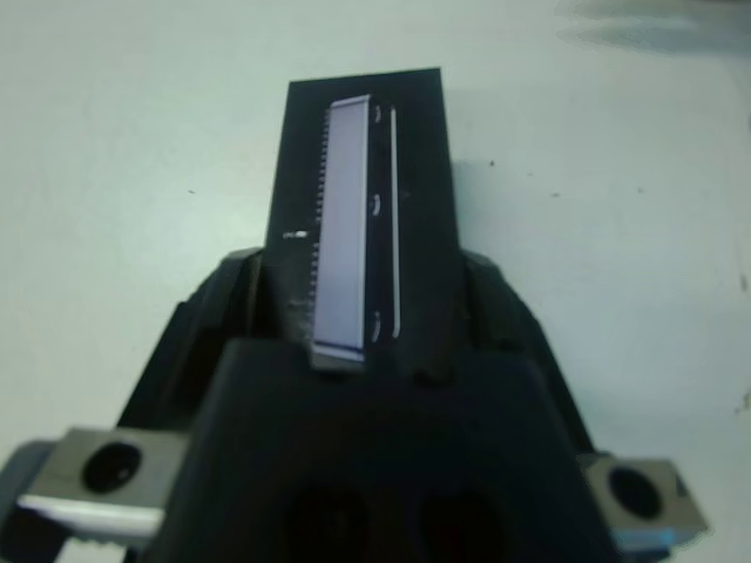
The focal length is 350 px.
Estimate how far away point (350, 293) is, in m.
0.093
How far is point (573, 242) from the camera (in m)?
0.162
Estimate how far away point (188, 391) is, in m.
0.066
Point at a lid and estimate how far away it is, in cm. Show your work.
Location: (353, 199)
Edge pixels: (268, 229), (454, 219)
Apparent span = sqrt((454 - 268)^2 + (229 - 219)^2) = 186 px
Actual span: about 5.5 cm
Depth = focal length * actual span / apparent span = 350 * 5.5 / 186 = 10.3 cm
